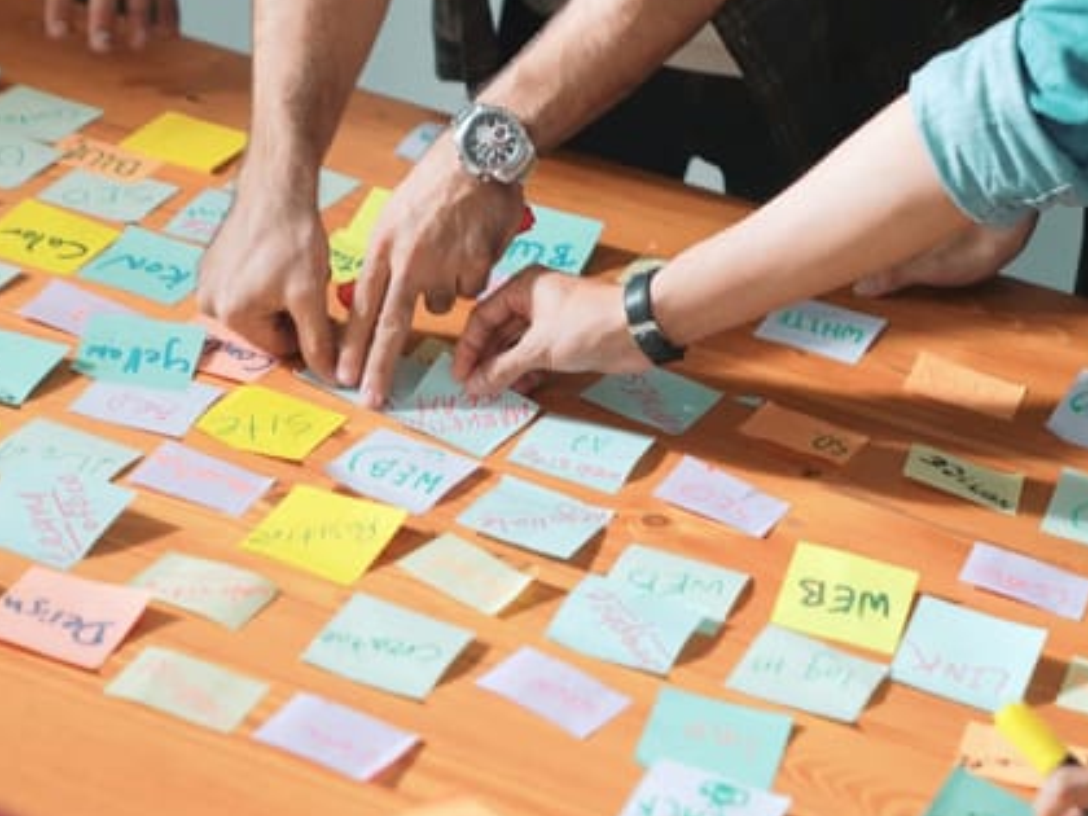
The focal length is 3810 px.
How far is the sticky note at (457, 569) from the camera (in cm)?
230.7
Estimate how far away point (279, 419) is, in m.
2.43
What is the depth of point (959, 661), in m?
2.28
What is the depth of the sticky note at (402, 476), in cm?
239.4
